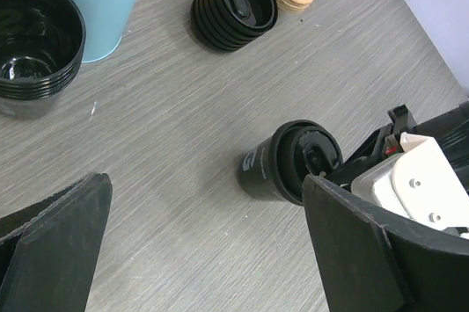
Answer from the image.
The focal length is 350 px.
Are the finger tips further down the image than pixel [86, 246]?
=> No.
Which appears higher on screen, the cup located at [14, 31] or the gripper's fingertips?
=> The cup located at [14, 31] is higher in the photo.
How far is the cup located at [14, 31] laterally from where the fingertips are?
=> 16.7 cm to the left, roughly.
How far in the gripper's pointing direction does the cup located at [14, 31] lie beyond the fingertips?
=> Approximately 18.1 cm.
